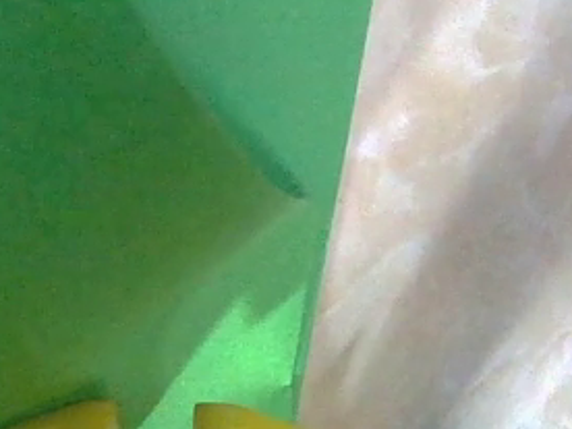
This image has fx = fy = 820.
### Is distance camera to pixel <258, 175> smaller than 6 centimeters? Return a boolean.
false

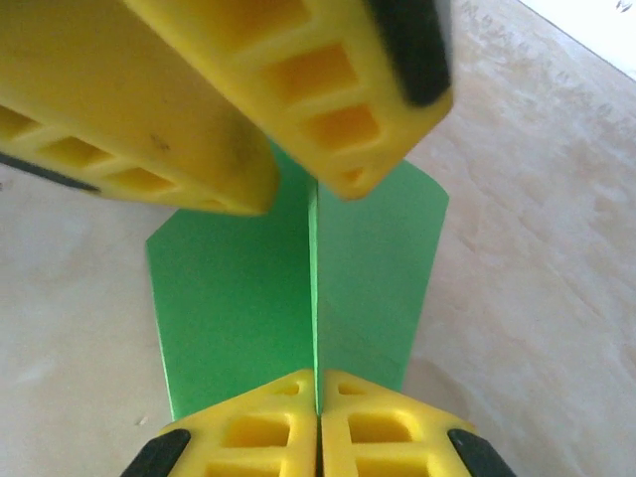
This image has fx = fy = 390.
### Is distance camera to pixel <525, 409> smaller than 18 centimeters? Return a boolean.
true

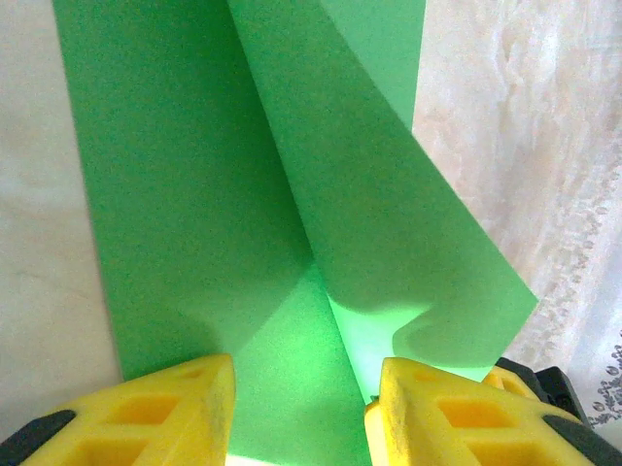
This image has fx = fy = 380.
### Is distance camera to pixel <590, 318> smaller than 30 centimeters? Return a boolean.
false

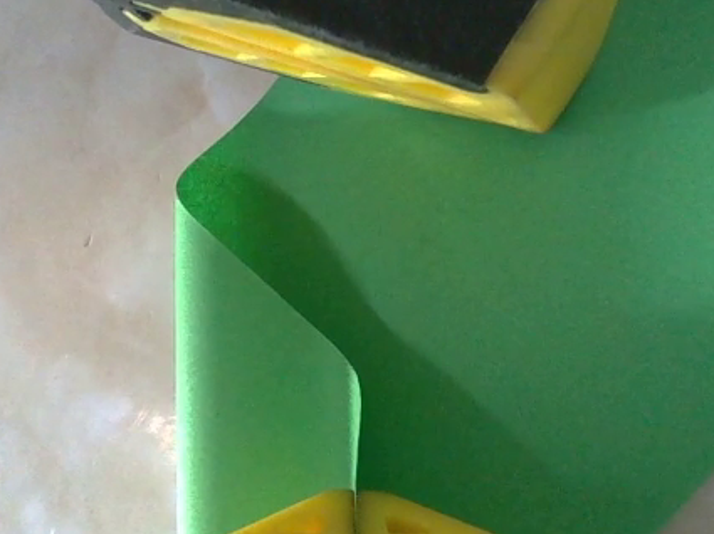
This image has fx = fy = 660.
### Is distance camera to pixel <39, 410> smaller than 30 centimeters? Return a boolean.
true

